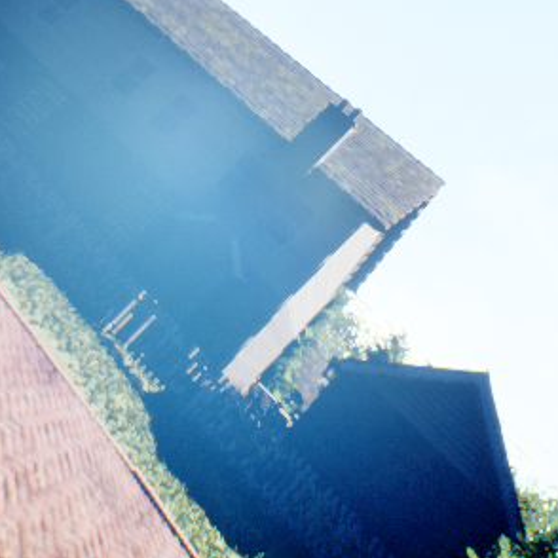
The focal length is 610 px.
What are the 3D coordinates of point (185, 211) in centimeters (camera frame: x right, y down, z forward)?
(-268, -199, 1708)

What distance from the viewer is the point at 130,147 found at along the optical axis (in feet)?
60.1

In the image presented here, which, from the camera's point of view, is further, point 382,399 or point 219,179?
point 219,179

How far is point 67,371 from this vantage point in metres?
10.3

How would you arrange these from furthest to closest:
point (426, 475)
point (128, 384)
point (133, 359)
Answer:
point (426, 475)
point (133, 359)
point (128, 384)

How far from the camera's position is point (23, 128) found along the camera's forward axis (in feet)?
61.1

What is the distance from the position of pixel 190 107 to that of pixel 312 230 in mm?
5804

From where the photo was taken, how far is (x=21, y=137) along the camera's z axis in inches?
730

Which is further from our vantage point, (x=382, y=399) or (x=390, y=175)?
(x=390, y=175)

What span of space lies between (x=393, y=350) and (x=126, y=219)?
28750mm

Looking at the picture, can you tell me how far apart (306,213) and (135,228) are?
509 cm

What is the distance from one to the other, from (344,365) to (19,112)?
1268cm

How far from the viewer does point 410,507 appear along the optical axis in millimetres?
16343

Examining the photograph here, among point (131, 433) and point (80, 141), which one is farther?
point (80, 141)

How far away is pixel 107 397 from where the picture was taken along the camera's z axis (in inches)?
433

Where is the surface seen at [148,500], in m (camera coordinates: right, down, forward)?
(-1.89, 3.06, 9.46)

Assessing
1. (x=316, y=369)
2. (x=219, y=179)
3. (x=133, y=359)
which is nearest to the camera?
(x=133, y=359)

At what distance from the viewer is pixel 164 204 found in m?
18.0

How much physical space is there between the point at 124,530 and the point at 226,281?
995 centimetres

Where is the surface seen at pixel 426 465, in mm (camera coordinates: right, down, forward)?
(3654, 4484, 16485)

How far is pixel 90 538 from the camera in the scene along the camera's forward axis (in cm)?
693

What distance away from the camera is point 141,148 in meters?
18.3

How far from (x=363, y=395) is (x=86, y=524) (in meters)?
10.7
